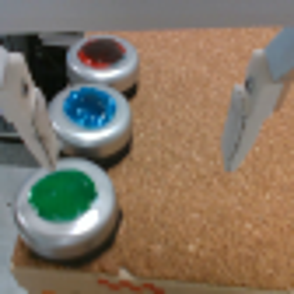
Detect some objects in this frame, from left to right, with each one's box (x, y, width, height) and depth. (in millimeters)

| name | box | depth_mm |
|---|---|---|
| green and silver button | [14, 158, 105, 101] | 236 |
| blue and silver button | [49, 84, 84, 74] | 286 |
| red and silver button | [66, 35, 74, 56] | 338 |

